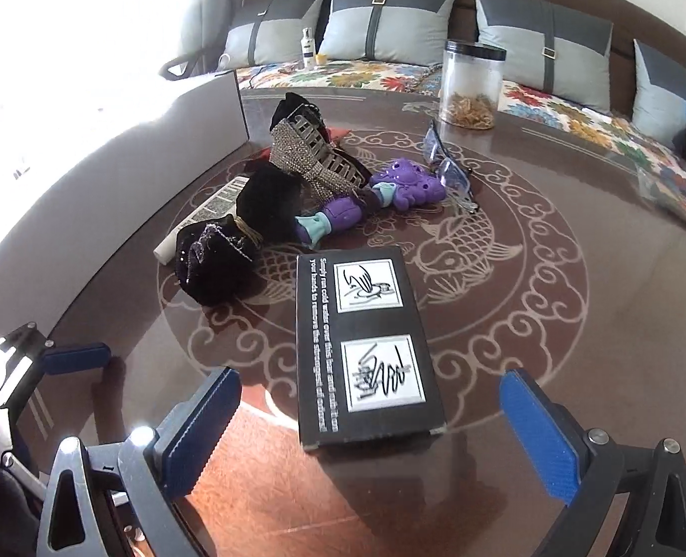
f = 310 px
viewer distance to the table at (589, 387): 126 mm
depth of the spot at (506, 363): 146 mm
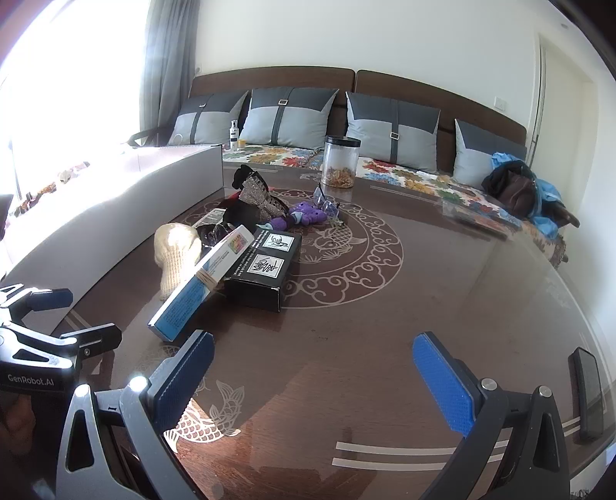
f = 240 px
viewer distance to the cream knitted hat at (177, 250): 233 mm
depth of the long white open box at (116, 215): 236 mm
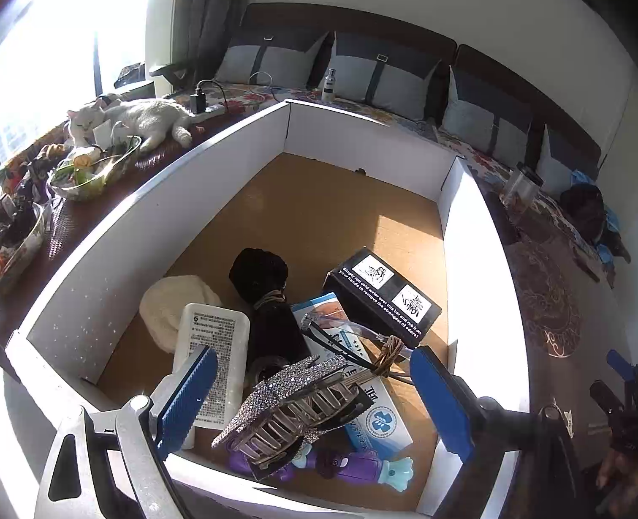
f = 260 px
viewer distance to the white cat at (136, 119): 546 mm
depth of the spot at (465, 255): 261 mm
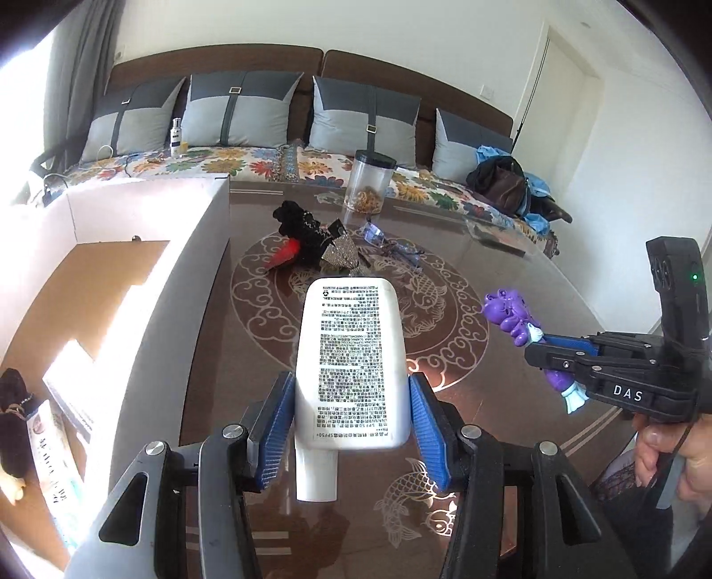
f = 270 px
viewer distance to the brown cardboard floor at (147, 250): 309 mm
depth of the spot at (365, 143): 1118 mm
